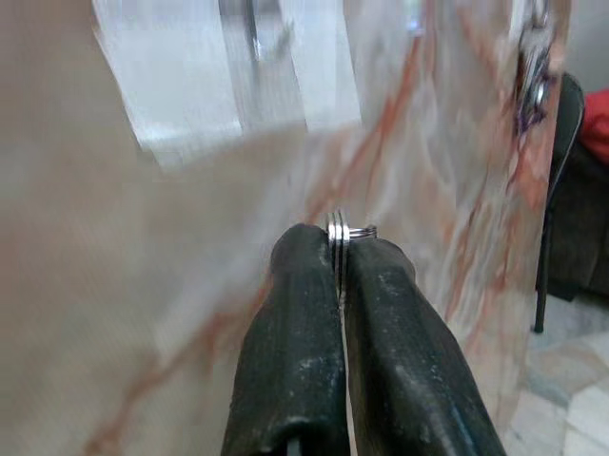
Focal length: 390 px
Which of these two is further from the camera: the surface at <495, 90>, the surface at <243, 44>? Answer: The surface at <495, 90> sits farther back.
Which of these two is further from the camera: the surface at <193, 432>, the surface at <424, 309>? Answer: The surface at <193, 432> sits farther back.
Which of these two is further from the camera: the surface at <439, 108>, the surface at <473, 138>? Answer: The surface at <473, 138> sits farther back.
Compute the depth of the surface at <475, 19> in camera coordinates. Answer: Approximately 9.4 inches.
What's the distance between the surface at <424, 309> and the surface at <495, 90>? Answer: Around 11.1 inches, point to point.
The surface at <475, 19> from the surface at <439, 108>, distance? Answer: That's roughly 2.6 inches.
